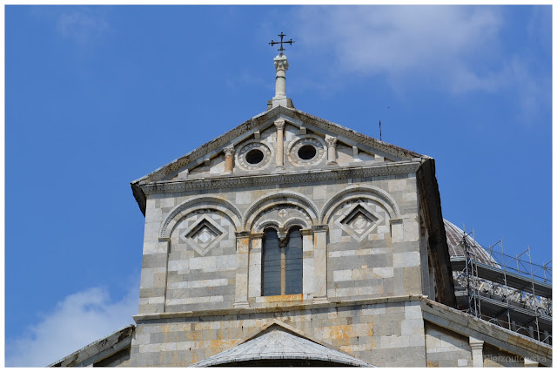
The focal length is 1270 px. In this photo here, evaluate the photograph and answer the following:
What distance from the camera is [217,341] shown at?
2948 cm

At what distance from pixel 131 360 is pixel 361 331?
542 centimetres

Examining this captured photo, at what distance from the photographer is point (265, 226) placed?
3098 centimetres

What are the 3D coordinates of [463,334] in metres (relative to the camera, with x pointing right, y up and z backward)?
(4.14, -3.33, -28.44)

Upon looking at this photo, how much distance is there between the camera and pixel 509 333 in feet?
91.9

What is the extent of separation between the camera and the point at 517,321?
176 feet

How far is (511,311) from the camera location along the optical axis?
53.5 meters

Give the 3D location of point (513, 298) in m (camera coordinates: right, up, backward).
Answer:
(10.26, -4.91, -55.56)

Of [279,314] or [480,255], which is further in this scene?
[480,255]

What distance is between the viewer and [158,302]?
30344 millimetres

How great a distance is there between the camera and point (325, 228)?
3062 centimetres

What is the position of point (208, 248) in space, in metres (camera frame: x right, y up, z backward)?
(-1.70, -1.52, -30.92)

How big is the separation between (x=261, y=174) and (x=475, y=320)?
668 cm

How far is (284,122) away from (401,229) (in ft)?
14.6

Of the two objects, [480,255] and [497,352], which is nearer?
[497,352]

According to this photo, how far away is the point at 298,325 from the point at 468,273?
25921mm

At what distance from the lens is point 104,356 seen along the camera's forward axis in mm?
29812

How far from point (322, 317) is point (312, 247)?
1883 mm

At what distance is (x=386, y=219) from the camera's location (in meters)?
30.5

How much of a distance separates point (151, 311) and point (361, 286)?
5041mm

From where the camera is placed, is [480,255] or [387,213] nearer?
[387,213]
